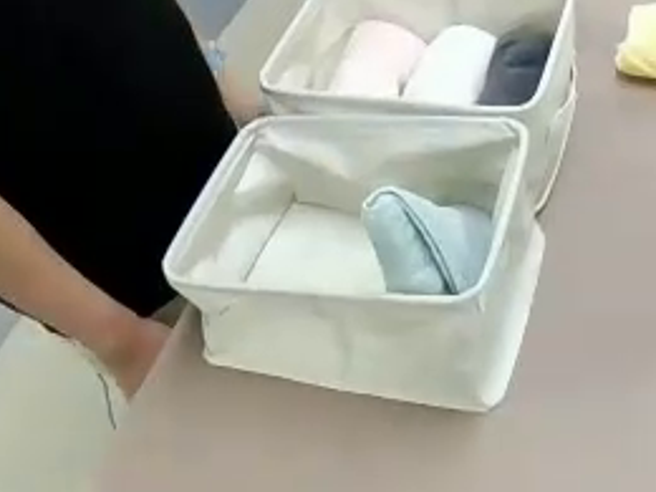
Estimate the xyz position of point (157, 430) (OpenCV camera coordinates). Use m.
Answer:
(-0.153, 0.164, 0.794)

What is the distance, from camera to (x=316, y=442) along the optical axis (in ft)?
2.472

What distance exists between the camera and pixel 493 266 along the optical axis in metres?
0.668

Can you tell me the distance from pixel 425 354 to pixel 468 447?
0.088m

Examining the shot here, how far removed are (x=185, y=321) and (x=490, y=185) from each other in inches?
12.61

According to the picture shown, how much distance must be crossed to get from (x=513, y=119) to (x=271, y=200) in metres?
0.263

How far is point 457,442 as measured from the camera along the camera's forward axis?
2.386ft

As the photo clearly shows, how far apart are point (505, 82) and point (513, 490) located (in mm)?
409

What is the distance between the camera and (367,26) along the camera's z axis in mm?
985

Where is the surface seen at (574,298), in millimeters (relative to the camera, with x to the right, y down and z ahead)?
(224, 45, 807)

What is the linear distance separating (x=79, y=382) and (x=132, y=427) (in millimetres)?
1380

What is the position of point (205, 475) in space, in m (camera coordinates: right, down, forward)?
(-0.104, 0.194, 0.751)

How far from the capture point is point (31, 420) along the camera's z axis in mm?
2060

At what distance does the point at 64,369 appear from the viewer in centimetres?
214.5

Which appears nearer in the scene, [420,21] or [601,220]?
[601,220]

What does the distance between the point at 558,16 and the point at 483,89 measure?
12.7 centimetres

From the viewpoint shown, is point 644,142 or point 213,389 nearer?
point 213,389

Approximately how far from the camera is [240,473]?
2.451ft

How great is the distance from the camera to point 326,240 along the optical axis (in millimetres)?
903

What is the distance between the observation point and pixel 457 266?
69.3 centimetres
